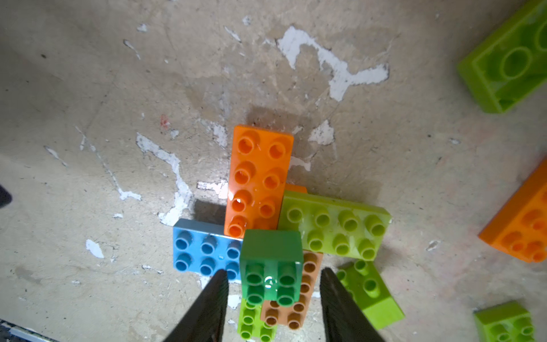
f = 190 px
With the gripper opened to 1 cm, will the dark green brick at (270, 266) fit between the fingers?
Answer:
No
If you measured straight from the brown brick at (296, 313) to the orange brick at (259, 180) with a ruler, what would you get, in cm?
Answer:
Roughly 9.7 cm
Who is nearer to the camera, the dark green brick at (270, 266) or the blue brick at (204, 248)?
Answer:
The dark green brick
